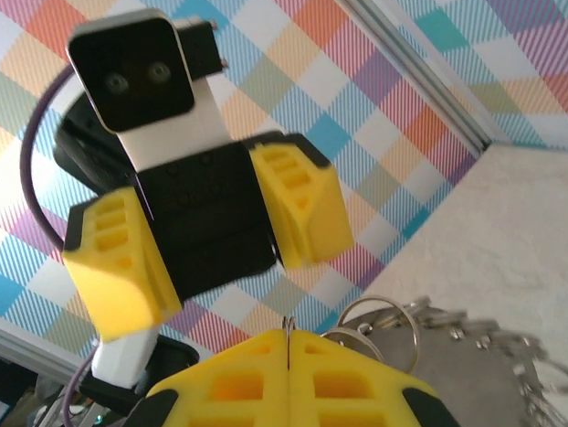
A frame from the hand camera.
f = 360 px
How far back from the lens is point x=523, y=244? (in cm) 60.0 centimetres
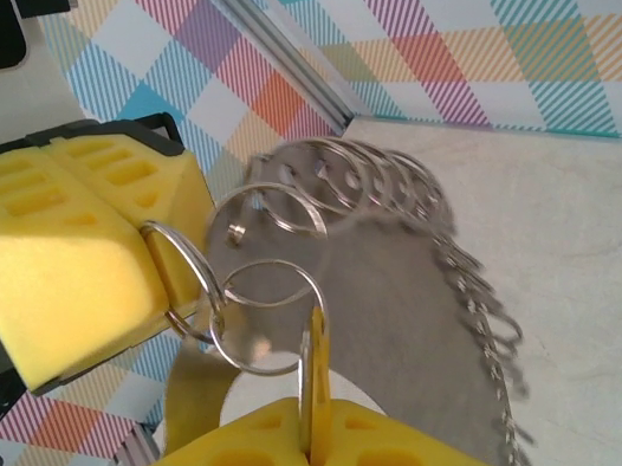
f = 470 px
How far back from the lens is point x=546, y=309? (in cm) 49.8 centimetres
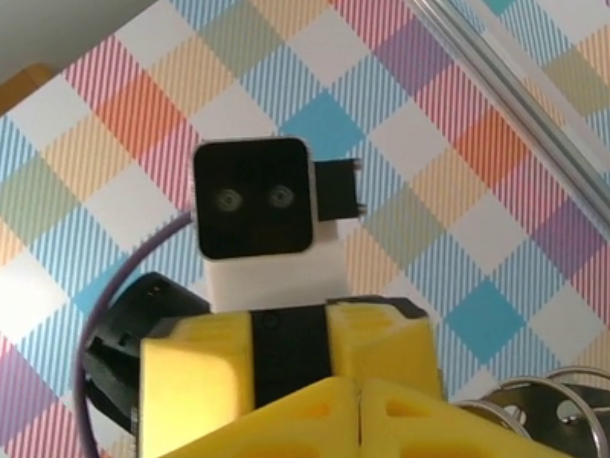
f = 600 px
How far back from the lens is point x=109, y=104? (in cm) 80.9 centimetres
